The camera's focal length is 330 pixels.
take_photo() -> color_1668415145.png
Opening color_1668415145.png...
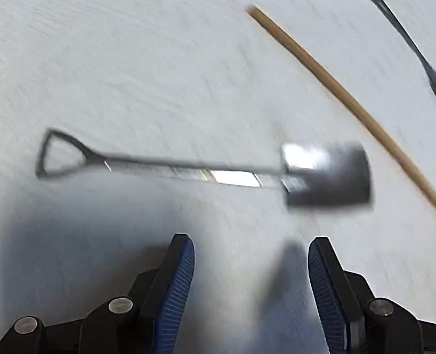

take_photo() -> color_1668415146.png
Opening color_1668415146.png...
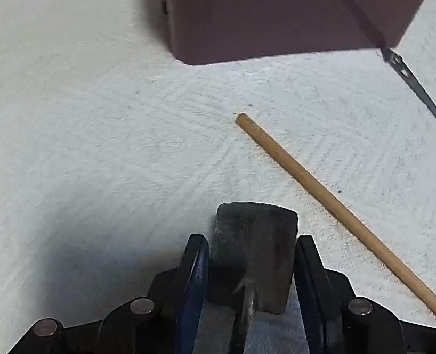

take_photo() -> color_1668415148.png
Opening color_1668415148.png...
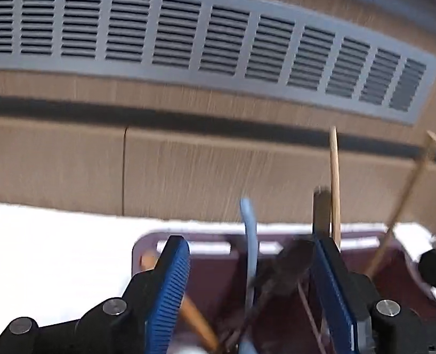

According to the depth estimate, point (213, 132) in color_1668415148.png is 300 millimetres from the camera.
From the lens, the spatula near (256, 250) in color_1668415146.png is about 120 millimetres away.
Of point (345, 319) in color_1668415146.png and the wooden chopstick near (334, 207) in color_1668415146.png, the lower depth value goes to point (345, 319) in color_1668415146.png.
